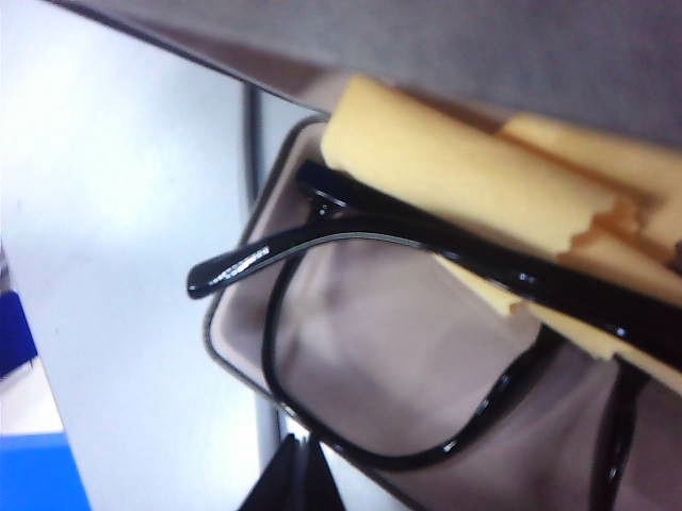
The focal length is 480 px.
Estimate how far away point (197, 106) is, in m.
0.16
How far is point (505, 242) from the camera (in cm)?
7.9
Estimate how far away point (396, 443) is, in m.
0.11
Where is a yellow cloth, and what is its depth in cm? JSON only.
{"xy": [550, 188], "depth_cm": 7.3}
